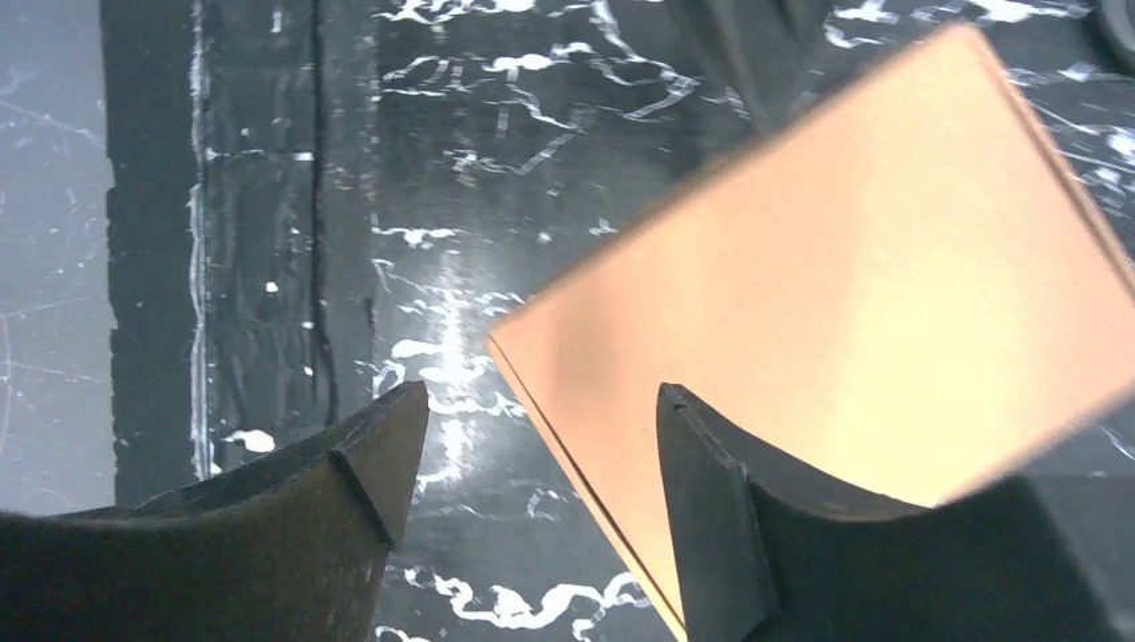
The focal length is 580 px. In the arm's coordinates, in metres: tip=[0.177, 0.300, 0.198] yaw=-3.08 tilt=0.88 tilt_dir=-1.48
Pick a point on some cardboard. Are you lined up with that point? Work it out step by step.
Cardboard: pixel (873, 286)
Where the gripper would land if it went straight down: (554, 366)
Offset right in the picture ≈ 0.145 m
Offset up in the picture ≈ 0.036 m
Picture right, in the arm's axes = (cos(yaw), sin(yaw)) = (cos(-3.08), sin(-3.08)) = (-0.998, -0.062)
Picture up, in the arm's axes = (-sin(yaw), cos(yaw)) = (0.062, -0.998)
Move = offset right * picture right + offset up * picture up = 0.145 * (-0.998, -0.062) + 0.036 * (0.062, -0.998) = (-0.142, -0.045) m
Goal = tip + move = (0.177, 0.300) + (-0.142, -0.045) = (0.035, 0.255) m
Length of the move = sqrt((-0.142)^2 + (-0.045)^2) = 0.149 m
Lined up (within 0.02 m)? 0.149 >= 0.02, so no
